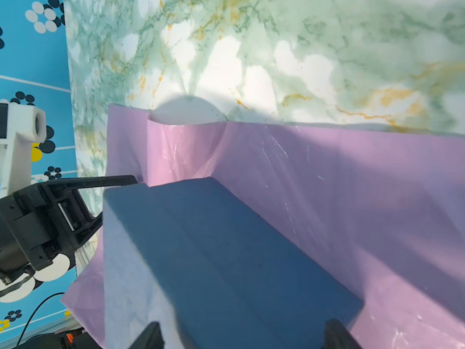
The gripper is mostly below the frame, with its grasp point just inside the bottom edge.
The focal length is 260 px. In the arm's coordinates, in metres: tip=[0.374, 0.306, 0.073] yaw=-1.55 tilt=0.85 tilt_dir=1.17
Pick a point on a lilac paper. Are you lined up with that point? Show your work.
Lilac paper: pixel (458, 223)
Where the gripper would land if lowered vertically: (240, 334)
Offset right in the image ≈ 0.052 m
Offset up in the image ≈ 0.037 m
Image right, in the arm's axes = (cos(yaw), sin(yaw)) = (cos(-1.55), sin(-1.55)) = (0.021, -1.000)
Image up, in the arm's axes = (-sin(yaw), cos(yaw)) = (1.000, 0.021)
Move = offset right × image right + offset up × image up = 0.052 × (0.021, -1.000) + 0.037 × (1.000, 0.021) = (0.038, -0.051) m
Goal = tip + move = (0.374, 0.306) + (0.038, -0.051) = (0.412, 0.255) m
Distance to move = √(0.038² + (-0.051)²) = 0.064 m
Lined up (within 0.02 m)? 0.064 ≥ 0.02, so no
